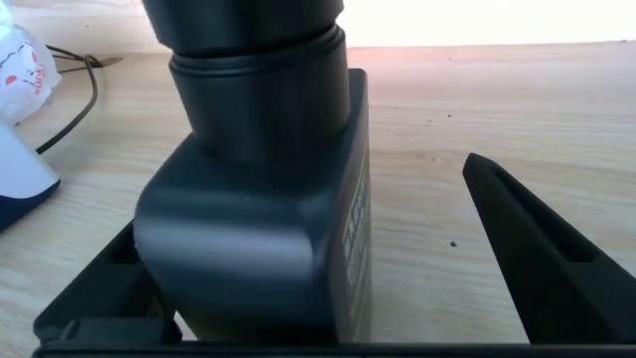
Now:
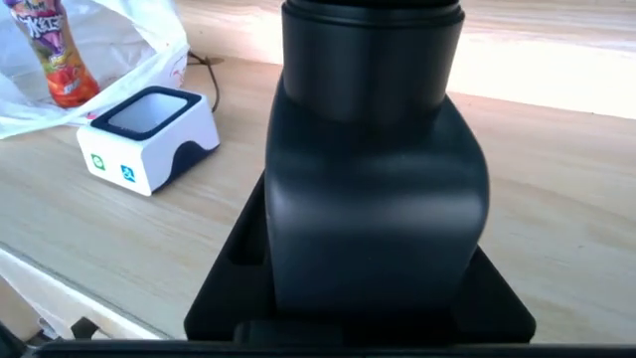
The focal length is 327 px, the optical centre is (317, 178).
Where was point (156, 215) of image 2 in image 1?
out of view
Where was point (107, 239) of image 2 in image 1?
out of view
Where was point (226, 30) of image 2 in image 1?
[115, 18]
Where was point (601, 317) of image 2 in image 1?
out of view
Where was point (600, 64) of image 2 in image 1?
out of view
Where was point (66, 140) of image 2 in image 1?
out of view
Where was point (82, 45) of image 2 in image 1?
out of view
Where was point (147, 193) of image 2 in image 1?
out of view
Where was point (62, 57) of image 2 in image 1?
out of view
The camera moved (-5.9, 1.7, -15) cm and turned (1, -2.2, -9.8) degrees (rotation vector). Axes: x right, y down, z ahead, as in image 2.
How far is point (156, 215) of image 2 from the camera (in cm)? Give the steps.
Match in image 1: out of view, so can't triangulate
Estimated depth ≈ 31.8 cm
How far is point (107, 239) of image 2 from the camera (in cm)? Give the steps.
Match in image 1: out of view, so can't triangulate
Estimated depth ≈ 29.6 cm
